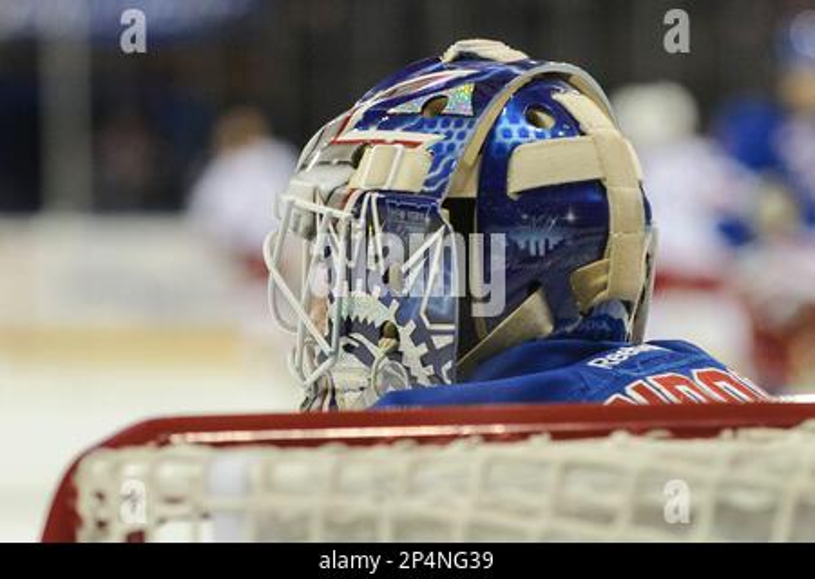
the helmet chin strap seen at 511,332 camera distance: 8 feet.
